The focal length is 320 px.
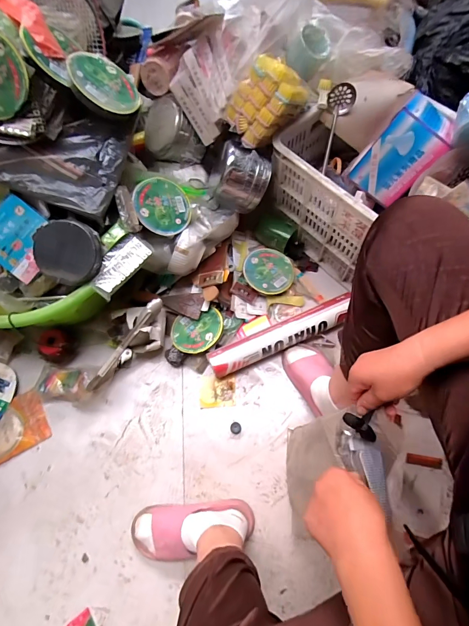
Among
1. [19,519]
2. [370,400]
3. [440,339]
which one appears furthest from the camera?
[19,519]

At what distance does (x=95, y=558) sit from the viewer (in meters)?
0.680

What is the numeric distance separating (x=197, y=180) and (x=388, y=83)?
1.619 feet

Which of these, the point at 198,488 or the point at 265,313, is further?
the point at 265,313

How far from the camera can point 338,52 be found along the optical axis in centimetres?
73.6

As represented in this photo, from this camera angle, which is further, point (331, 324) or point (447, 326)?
point (331, 324)

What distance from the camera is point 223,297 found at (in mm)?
857

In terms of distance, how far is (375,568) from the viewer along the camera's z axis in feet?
0.916

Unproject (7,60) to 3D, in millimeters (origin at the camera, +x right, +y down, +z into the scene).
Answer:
(-378, -422, 541)

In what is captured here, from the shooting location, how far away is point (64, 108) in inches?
24.78

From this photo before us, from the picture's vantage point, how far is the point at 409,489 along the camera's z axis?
0.689m

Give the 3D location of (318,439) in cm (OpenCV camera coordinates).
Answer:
(14.7, 22.3, 56.8)

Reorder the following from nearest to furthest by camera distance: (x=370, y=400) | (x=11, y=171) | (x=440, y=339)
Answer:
(x=440, y=339) → (x=370, y=400) → (x=11, y=171)

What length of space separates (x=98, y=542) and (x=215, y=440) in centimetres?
31.9

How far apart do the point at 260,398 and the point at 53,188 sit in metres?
0.640

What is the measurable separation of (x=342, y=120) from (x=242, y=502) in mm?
910

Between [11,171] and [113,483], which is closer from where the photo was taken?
[11,171]

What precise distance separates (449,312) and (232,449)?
0.541 metres

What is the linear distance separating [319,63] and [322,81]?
38mm

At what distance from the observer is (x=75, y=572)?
2.206 feet

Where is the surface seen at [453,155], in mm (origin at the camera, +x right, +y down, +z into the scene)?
(433, -311, 639)

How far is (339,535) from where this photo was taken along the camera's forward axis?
1.039 ft

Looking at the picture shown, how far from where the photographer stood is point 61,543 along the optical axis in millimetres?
695
